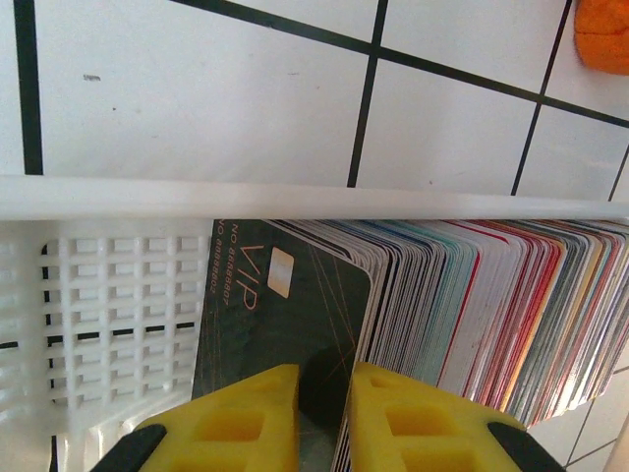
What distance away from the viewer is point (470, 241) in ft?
0.36

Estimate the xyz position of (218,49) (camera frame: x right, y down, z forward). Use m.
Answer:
(-0.028, -0.055, 0.112)

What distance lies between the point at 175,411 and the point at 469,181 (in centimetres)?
15.7

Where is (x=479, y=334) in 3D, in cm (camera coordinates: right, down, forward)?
(5.1, 2.9, 12.0)

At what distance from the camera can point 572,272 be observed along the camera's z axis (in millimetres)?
136

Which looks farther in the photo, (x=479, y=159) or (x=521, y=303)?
(x=479, y=159)

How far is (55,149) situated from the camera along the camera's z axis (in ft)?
0.33

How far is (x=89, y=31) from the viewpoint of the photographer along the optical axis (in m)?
0.10

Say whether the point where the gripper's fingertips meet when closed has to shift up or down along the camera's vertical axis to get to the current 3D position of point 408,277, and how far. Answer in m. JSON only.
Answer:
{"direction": "up", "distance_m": 0.025}

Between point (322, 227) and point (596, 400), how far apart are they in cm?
38.3

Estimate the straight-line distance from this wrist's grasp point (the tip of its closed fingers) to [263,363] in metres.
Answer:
0.02

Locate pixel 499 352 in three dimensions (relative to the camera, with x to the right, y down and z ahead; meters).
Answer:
(0.062, 0.038, 0.130)

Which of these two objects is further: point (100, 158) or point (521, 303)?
point (521, 303)

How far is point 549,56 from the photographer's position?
0.18 metres

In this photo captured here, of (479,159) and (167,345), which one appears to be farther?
(479,159)

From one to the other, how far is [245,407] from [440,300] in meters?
0.06

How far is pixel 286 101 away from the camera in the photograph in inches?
4.96

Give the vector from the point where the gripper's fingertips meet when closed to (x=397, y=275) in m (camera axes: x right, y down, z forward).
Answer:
(0.018, -0.026, 0.001)

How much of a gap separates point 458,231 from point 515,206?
1.22 inches

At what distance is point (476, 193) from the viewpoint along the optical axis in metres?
0.18

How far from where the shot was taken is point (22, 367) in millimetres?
114

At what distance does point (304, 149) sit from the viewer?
135 mm

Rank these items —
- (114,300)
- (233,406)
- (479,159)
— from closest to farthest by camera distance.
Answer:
(233,406) < (114,300) < (479,159)

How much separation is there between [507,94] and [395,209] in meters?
0.11

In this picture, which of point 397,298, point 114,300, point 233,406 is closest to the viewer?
point 233,406

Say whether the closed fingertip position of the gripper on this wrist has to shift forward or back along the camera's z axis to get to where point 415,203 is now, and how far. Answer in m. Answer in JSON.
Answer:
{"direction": "forward", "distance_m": 0.018}

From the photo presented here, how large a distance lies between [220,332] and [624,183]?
269 millimetres
